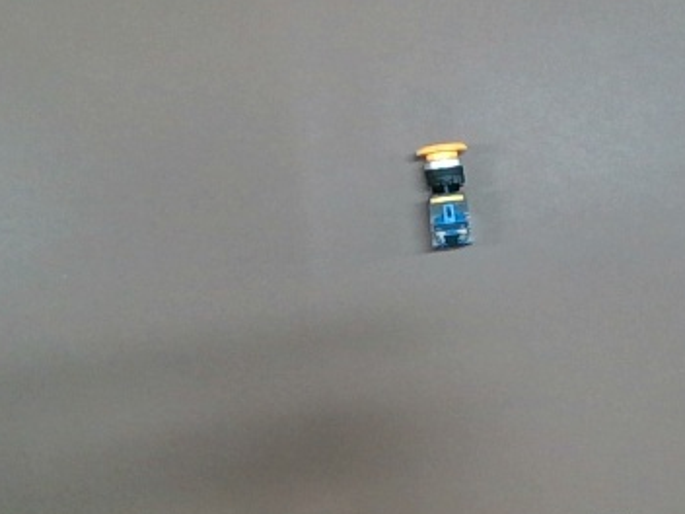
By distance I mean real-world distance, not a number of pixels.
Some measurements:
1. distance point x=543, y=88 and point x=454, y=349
~21.6 cm
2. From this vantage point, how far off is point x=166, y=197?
~61.4 cm
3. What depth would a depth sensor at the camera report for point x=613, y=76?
~56.5 cm
